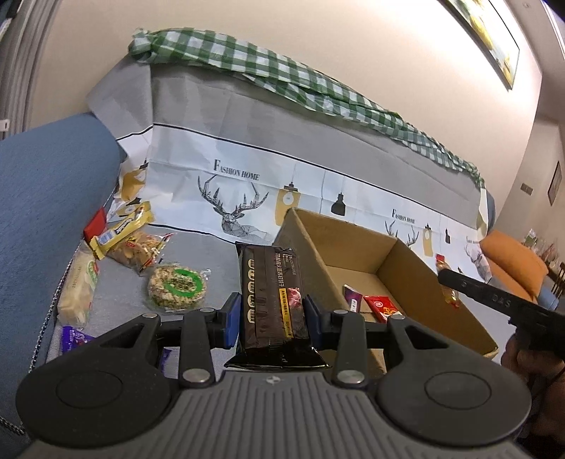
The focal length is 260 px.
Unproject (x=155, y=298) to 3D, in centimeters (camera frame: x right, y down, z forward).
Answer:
(-15.3, 7.9, 30.4)

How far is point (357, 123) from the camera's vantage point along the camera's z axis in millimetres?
711

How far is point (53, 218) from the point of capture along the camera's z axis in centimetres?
19.6

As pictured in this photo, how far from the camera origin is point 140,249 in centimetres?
33.2

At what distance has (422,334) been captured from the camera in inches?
2.90

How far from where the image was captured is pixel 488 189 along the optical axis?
1.30m

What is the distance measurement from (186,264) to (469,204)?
1324 millimetres

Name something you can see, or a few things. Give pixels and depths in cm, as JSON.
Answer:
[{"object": "grey sofa cover", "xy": [215, 254], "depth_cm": 46.2}, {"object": "dark biscuit pack", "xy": [271, 293], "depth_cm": 13.6}, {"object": "cardboard box", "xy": [403, 261], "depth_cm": 51.4}, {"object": "round rice cake", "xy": [177, 287], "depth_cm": 32.2}]

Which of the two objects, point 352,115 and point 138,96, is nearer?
point 138,96

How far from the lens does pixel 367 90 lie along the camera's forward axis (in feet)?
2.63

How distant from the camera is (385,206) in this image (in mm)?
823

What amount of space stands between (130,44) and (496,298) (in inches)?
30.01

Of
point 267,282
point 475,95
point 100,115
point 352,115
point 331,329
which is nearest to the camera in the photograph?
point 331,329

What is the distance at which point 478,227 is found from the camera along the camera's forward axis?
113.7cm

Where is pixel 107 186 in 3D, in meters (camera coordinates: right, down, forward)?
(-0.296, -0.088, 0.390)

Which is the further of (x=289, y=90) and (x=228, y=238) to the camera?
(x=289, y=90)

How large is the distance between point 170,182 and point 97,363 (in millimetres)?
574

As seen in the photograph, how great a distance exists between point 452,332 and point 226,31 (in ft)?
3.07
